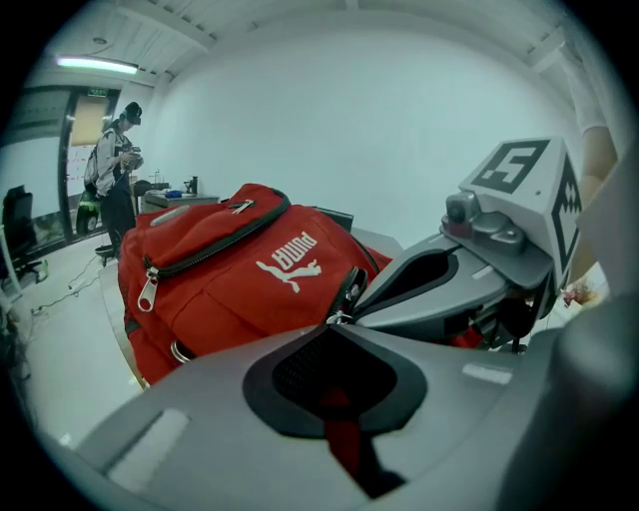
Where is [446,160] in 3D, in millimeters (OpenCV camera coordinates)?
(739, -562, 663)

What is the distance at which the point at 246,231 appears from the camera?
0.15 metres

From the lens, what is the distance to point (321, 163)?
879mm

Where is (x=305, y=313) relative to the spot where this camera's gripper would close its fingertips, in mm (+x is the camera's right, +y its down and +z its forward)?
(-22, -5, 5)

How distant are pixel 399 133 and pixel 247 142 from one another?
109.9 centimetres

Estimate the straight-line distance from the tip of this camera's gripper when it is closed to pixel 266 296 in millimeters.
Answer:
56

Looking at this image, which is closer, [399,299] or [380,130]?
[399,299]

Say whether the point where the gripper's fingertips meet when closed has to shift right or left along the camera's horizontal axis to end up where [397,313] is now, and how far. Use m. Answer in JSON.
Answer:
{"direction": "right", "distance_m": 0.043}

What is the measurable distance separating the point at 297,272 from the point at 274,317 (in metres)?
0.05

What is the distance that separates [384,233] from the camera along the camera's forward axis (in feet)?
3.01

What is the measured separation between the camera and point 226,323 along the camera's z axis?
0.09 metres

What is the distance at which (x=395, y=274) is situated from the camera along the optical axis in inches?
5.00

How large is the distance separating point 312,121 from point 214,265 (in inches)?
43.79

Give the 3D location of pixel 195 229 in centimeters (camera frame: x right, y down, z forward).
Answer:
(-13.7, -2.7, 13.2)

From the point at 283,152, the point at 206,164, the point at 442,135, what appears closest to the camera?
the point at 442,135

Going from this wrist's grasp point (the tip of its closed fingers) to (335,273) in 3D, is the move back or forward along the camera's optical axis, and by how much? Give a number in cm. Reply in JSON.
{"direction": "forward", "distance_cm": 4.7}

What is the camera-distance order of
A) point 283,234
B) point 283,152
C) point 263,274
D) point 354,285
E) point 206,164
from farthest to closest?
1. point 206,164
2. point 283,152
3. point 283,234
4. point 354,285
5. point 263,274

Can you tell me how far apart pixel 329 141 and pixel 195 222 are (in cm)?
96.8

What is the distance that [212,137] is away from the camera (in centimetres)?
101.6

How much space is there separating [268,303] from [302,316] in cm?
2.8

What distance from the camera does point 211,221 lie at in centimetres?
14.9

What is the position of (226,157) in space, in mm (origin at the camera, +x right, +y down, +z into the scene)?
(-843, -843, 1045)

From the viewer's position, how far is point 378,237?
825 millimetres

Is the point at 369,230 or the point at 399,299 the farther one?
the point at 369,230

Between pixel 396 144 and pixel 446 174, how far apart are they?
1.154 ft

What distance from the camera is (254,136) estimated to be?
924 mm

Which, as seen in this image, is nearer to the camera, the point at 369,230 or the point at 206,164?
the point at 369,230
